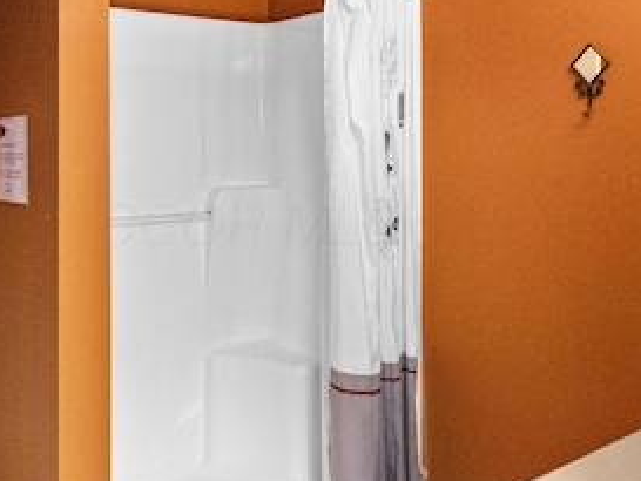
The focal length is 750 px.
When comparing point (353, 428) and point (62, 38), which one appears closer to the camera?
point (62, 38)

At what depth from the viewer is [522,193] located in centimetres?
221

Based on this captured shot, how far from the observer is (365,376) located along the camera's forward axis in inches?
89.1

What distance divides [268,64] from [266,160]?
1.29ft

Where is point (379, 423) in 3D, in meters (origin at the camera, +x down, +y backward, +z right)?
(0.56, -2.32, 0.17)

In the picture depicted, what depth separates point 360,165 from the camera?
7.47ft

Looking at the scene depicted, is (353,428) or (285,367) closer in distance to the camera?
(353,428)

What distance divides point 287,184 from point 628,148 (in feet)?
4.50

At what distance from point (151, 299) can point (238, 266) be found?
394 millimetres

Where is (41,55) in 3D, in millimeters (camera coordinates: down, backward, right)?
(-409, -1586, -618)

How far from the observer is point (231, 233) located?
2.98m

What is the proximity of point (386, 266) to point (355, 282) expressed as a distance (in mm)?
129

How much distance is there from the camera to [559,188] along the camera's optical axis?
2122 mm

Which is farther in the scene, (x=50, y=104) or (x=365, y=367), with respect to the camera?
(x=365, y=367)

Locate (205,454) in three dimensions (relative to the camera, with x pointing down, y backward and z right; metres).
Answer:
(0.83, -2.91, -0.46)

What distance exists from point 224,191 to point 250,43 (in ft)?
2.02

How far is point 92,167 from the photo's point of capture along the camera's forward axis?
1.57 metres

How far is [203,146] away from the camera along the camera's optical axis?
9.53 feet

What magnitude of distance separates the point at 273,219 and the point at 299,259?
0.20 metres

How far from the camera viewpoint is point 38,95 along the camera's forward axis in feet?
5.26

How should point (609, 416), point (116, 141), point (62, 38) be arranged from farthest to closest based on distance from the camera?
point (116, 141) > point (609, 416) > point (62, 38)

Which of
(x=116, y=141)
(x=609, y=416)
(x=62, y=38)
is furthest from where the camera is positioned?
(x=116, y=141)

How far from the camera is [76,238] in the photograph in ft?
5.08
